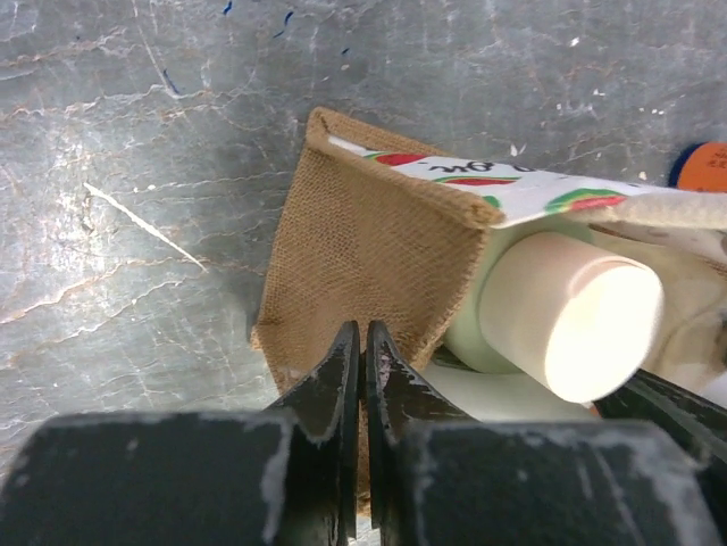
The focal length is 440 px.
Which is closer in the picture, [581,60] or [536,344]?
[536,344]

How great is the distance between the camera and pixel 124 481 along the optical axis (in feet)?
0.102

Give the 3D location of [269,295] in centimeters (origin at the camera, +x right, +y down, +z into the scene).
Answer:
(-5.7, 1.3, 25.0)

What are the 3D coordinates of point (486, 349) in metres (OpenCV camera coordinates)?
(0.039, 0.026, 0.148)

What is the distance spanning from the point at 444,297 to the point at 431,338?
1.6cm

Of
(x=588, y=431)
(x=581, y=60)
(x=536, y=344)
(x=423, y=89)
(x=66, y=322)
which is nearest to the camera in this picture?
(x=588, y=431)

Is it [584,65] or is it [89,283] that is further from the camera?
[584,65]

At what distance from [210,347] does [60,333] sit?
0.073m

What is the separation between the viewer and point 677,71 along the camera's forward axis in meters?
0.315

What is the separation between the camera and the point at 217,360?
0.842 ft

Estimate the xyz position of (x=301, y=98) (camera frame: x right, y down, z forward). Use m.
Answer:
(-0.035, -0.089, 0.227)

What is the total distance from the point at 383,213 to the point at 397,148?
0.088 m

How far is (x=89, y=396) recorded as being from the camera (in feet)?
0.773

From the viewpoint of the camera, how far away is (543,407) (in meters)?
0.146

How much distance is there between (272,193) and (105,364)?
12.7 centimetres

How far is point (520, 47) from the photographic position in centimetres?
26.3

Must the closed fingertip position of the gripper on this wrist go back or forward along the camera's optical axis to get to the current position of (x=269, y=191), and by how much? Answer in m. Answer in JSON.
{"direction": "forward", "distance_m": 0.087}

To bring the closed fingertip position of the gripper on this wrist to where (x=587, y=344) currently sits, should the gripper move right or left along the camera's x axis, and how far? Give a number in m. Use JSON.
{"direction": "right", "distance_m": 0.066}

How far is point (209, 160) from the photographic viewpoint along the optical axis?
0.723ft

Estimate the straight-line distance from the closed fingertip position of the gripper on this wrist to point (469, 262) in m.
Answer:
0.046

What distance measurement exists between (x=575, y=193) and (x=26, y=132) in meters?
0.220

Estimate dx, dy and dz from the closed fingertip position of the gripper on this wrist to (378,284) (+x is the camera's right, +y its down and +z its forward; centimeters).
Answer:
(0.6, -1.4, 2.7)

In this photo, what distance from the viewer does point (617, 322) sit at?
0.131 metres

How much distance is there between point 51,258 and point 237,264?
86mm

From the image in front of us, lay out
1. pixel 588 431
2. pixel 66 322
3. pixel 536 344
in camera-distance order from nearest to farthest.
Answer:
pixel 588 431 → pixel 536 344 → pixel 66 322

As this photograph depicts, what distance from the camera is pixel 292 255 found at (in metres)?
0.238

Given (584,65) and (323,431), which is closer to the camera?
(323,431)
